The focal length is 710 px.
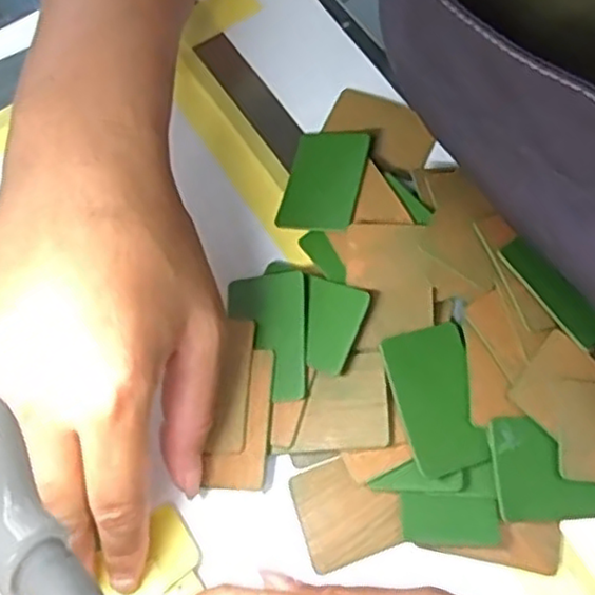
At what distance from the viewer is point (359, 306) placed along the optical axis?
0.289m

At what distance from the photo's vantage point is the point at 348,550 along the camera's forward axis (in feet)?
0.914

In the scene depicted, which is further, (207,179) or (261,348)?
(207,179)

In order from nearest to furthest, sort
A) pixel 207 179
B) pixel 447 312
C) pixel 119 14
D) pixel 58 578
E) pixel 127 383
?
1. pixel 58 578
2. pixel 127 383
3. pixel 119 14
4. pixel 447 312
5. pixel 207 179

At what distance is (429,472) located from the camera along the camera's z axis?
0.271 m

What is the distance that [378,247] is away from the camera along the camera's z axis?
0.295m

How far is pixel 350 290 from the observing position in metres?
0.292

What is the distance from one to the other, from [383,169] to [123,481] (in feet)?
0.565

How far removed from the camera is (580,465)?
26.6 centimetres

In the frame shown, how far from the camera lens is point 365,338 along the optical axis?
0.288 meters

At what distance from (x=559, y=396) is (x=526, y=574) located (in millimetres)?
63

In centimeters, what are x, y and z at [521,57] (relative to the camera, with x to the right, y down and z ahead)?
(6.0, -6.4, 18.2)

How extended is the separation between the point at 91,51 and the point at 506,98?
0.475 feet

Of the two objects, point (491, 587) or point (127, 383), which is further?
point (491, 587)

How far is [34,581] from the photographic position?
0.111m

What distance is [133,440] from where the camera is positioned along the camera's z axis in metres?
0.229

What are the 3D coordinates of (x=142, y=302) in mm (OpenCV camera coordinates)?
(-48, 0, 230)

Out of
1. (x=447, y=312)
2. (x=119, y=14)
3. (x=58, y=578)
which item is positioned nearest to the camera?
(x=58, y=578)

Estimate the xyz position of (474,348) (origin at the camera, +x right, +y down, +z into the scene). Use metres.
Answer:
(0.069, 0.019, 0.284)

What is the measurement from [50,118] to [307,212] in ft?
0.387

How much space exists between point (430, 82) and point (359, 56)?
0.398ft

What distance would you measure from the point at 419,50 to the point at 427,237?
0.088 m

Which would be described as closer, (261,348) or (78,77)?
(78,77)
